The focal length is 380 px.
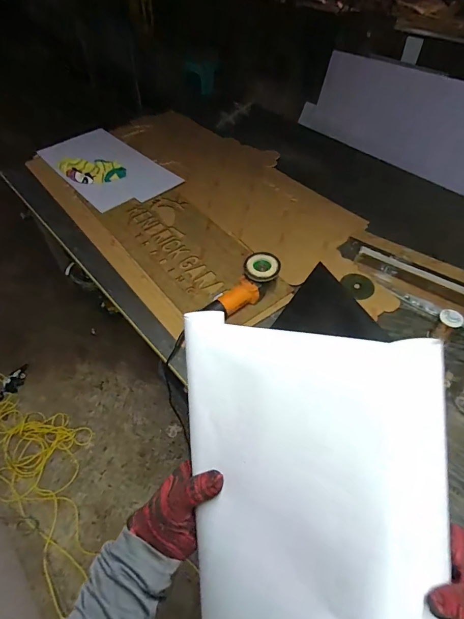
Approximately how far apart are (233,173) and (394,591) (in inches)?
53.32

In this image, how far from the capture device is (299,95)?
8.298 feet

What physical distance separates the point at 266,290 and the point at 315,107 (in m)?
1.763

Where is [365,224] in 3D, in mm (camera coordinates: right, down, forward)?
(451, -289, 1271)

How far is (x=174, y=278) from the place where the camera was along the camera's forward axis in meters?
1.145

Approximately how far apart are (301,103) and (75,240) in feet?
6.581

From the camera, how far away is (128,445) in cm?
159.5

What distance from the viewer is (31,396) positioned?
1.775m

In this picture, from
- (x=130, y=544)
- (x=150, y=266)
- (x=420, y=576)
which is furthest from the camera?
(x=150, y=266)

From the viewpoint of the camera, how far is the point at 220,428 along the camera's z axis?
1.237 feet

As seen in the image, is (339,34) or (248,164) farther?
(339,34)

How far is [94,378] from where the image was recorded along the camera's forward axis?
1821 mm

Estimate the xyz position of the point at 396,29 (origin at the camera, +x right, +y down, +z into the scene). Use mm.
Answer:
(857, -1463, 1960)

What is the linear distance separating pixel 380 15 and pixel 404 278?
1.704 meters

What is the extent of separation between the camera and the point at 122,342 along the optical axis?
6.174ft

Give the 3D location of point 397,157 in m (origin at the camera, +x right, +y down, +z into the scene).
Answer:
(0.976, -0.898, 2.218)

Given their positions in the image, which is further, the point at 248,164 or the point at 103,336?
the point at 103,336

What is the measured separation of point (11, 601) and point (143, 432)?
0.680 m

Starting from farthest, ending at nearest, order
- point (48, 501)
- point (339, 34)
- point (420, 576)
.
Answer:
point (339, 34), point (48, 501), point (420, 576)

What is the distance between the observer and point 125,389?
1.768 m

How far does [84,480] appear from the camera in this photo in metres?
1.508

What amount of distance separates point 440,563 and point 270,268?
0.759 metres

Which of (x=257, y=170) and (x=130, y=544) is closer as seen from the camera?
(x=130, y=544)
